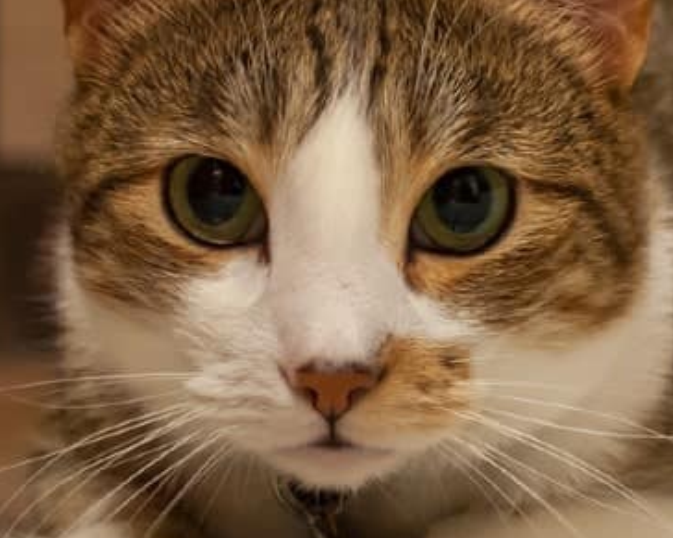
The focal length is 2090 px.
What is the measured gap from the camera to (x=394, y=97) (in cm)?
108

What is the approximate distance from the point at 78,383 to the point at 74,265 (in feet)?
0.27

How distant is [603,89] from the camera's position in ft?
3.98

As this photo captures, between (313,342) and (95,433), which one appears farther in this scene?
(95,433)

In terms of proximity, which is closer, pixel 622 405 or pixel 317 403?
pixel 317 403

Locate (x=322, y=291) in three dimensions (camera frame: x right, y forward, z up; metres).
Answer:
(-0.01, 1.01, -0.01)

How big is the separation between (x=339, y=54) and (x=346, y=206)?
102 millimetres

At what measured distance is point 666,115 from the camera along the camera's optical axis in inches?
56.5

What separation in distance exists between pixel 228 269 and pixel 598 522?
272 mm

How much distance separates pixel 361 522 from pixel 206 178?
0.76 ft

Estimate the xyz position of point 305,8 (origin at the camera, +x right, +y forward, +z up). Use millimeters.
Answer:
(-17, 1147, 143)

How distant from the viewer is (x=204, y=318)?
1.06 metres

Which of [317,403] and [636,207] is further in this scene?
[636,207]

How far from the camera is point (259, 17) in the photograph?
3.77 feet

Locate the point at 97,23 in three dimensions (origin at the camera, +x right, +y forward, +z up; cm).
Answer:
(-14, 123, 14)

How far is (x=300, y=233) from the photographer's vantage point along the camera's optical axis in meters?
1.03

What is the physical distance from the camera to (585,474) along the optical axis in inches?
46.9

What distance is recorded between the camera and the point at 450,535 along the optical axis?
1.15m

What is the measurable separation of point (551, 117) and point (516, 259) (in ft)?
0.32

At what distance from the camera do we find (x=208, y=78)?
1.12 meters

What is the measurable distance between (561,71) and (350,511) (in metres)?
0.28
